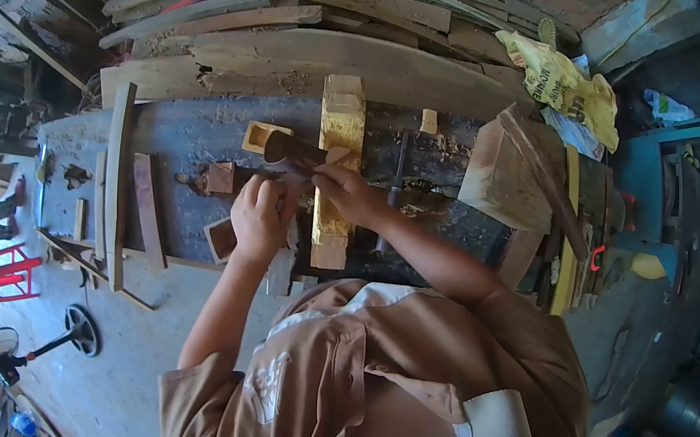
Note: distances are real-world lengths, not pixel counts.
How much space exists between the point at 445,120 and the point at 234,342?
59.9 centimetres

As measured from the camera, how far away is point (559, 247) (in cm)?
61.4

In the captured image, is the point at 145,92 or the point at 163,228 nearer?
the point at 163,228

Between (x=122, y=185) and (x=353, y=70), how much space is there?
78.3cm

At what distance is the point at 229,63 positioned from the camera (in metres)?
0.84

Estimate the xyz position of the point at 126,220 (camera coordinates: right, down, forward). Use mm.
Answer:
(-558, -2, 579)

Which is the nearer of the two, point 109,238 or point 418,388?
point 418,388

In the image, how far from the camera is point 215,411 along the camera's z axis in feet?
0.69

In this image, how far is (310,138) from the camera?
592mm

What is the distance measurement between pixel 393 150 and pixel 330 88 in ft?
0.61

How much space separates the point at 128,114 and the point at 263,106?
1.227 ft

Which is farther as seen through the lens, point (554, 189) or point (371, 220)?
point (554, 189)

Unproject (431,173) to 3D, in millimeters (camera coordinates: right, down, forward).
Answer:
(179, -98, 620)

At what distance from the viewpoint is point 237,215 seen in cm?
33.0

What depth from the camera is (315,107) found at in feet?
1.95

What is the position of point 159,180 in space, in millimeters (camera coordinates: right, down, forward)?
(-454, -97, 592)

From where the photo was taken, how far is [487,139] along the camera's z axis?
0.56 m

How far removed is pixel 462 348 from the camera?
0.22m

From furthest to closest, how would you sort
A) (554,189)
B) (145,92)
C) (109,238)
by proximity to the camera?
(145,92) > (109,238) > (554,189)

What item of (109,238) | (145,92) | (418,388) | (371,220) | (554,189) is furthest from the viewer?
(145,92)

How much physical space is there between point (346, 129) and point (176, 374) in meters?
0.53

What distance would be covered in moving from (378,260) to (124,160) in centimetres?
67.0

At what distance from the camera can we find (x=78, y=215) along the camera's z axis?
0.58 meters
